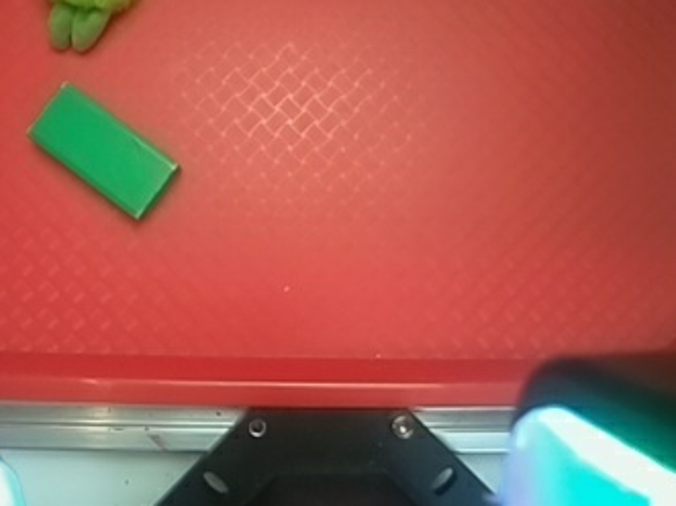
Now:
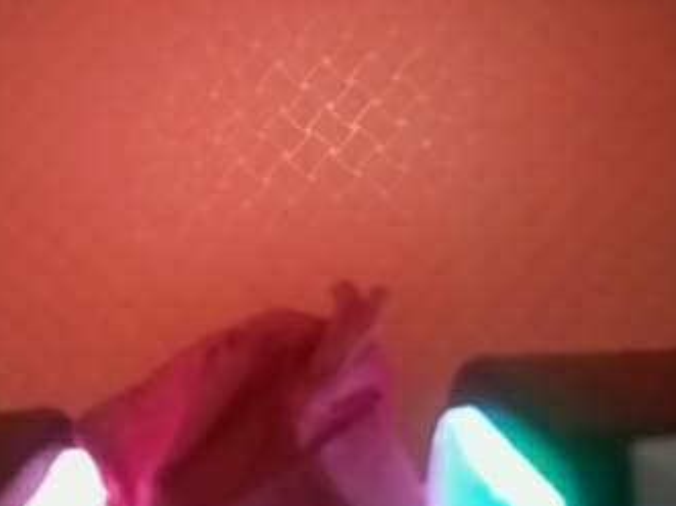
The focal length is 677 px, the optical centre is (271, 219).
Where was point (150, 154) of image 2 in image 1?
[288, 12]
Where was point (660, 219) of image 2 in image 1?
[566, 77]
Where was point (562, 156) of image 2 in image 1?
[516, 38]
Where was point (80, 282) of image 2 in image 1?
[238, 80]
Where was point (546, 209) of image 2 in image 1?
[506, 65]
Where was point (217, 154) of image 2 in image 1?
[327, 16]
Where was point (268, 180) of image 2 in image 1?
[355, 34]
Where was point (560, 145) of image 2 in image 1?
[515, 33]
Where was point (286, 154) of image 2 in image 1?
[366, 20]
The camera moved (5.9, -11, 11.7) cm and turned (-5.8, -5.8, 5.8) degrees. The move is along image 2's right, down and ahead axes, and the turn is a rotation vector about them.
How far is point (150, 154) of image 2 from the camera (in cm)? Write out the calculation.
Match in image 1: (288, 12)
Lens distortion: small
With the camera's turn undone = (288, 12) rotated by (5.8, 5.8, -5.8) degrees = (333, -71)
Disparity in y = -71 − 154 = -225 px
Pixels from centre = -71 − 219 = -290 px
Depth = (focal length × move down − pixels from centre × move ahead) / disparity = (677 × (-11) − (-290) × 11.7) / (-225) = (-7447 − (-3393)) / (-225) = -4054 / (-225) = 18.0 cm
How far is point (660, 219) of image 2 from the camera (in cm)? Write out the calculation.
Match in image 1: (566, 77)
Lens distortion: too large to triangulate
Estimated depth ≈ 16.6 cm
